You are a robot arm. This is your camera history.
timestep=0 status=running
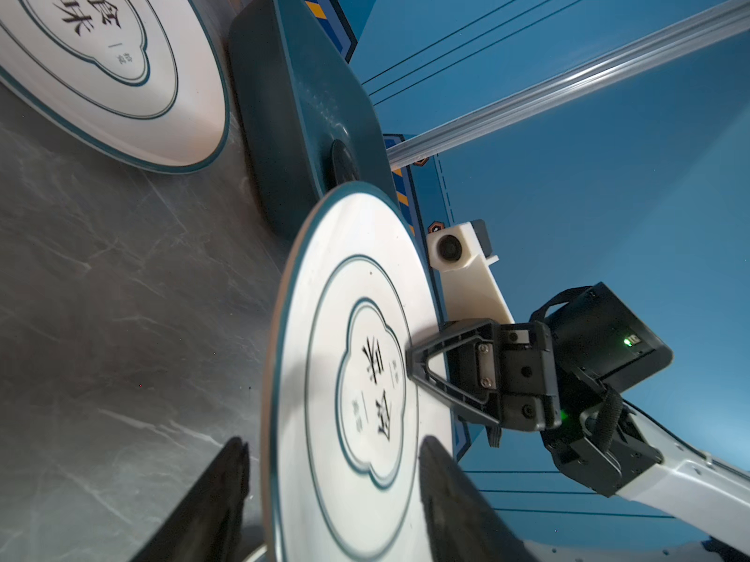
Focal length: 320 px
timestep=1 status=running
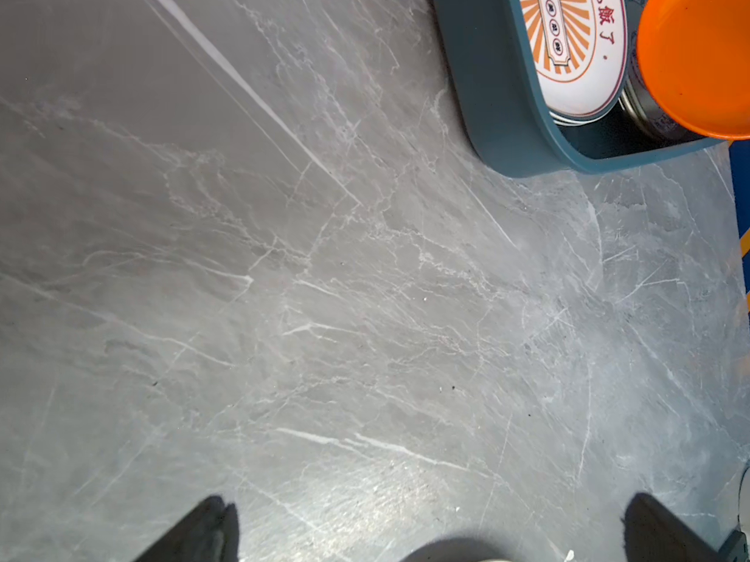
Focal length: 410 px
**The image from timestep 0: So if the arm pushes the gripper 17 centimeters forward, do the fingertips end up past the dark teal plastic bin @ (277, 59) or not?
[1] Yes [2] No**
2

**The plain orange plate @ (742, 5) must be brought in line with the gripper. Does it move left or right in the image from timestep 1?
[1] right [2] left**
2

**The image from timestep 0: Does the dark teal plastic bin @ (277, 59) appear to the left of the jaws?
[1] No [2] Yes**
2

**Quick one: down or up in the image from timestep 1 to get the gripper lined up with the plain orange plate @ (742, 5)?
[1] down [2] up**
2

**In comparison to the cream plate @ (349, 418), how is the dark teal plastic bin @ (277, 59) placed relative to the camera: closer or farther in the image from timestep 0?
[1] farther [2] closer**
1

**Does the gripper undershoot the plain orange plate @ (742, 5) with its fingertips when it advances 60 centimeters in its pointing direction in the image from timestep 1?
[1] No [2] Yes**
1

